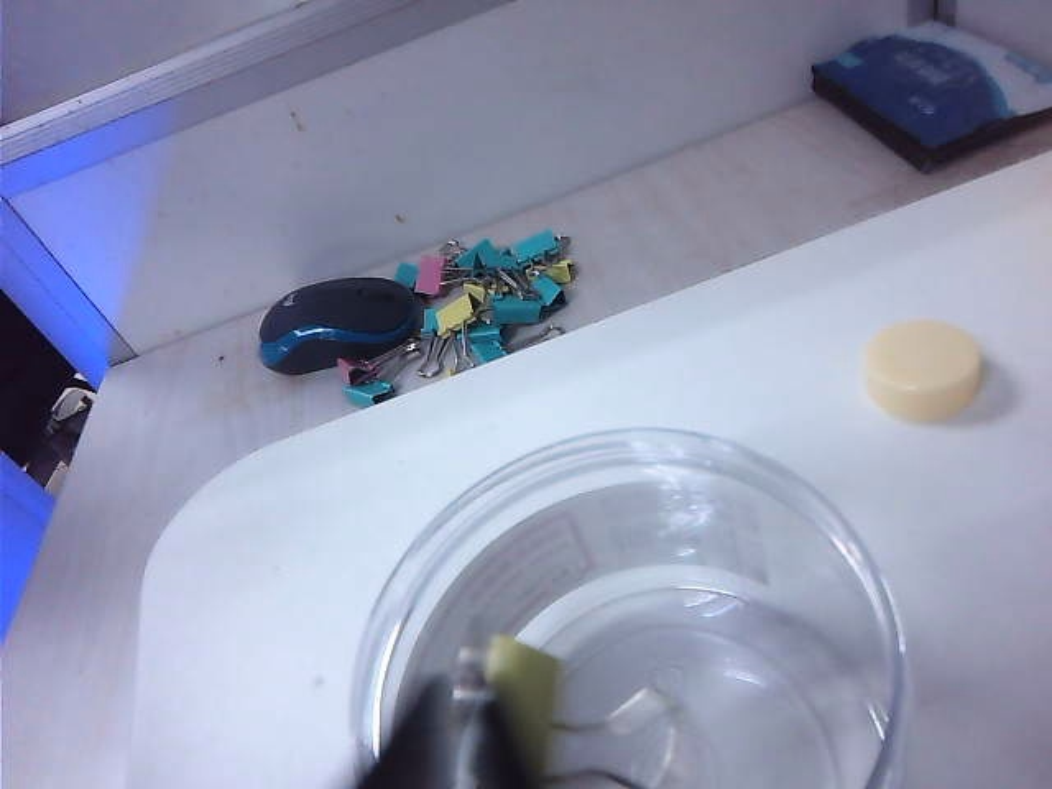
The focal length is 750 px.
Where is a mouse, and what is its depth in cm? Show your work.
Pixel: (355, 316)
Opposite edges: (259, 340), (417, 302)
Span in the image = √((417 − 259)² + (340 − 302)²) = 163 px
Actual span ≈ 9.5 cm
Distance = focal length × actual span / span in the image = 750 × 9.5 / 163 = 43.7 cm
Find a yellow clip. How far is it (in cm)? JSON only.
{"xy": [457, 311], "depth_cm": 41.7}
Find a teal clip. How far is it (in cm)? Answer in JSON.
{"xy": [406, 272], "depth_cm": 48.4}
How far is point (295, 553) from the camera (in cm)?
26.5
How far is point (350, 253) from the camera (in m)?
0.511
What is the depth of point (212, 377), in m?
0.481
